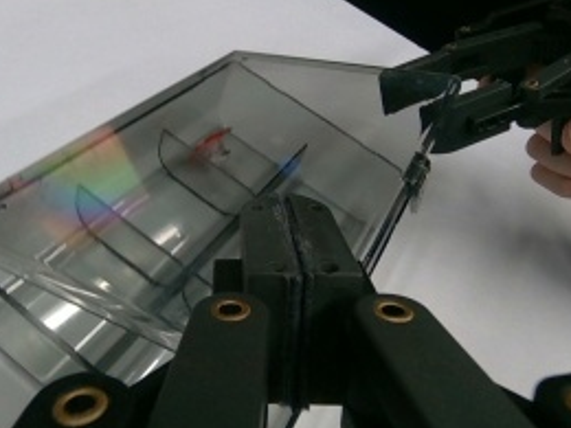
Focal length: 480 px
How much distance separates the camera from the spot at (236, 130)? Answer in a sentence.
It's 28.3 cm away.

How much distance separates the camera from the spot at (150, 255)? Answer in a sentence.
It's 21.7 cm away.

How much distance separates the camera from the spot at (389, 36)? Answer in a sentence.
It's 50.0 cm away.

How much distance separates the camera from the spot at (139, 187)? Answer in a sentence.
It's 23.9 cm away.

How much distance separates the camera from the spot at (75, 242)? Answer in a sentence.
It's 20.4 cm away.

